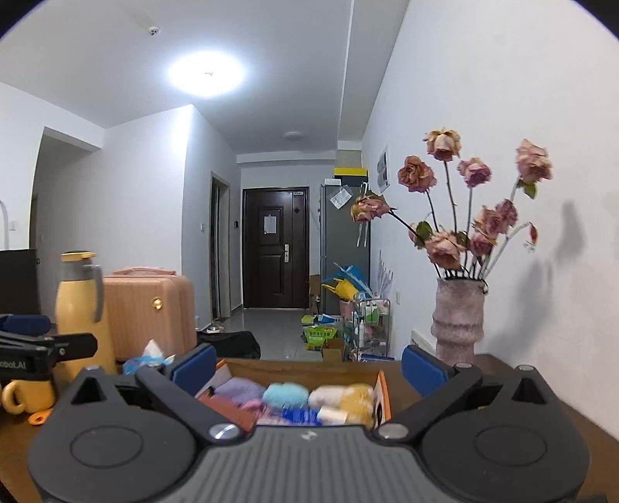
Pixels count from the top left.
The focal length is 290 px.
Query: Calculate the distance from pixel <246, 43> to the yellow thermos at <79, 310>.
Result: 90.6 in
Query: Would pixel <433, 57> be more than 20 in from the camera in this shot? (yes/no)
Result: yes
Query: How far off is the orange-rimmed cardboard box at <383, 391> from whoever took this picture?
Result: 17.8 in
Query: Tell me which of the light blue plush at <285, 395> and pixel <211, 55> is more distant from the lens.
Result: pixel <211, 55>
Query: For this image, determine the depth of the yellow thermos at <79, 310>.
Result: 18.5 in
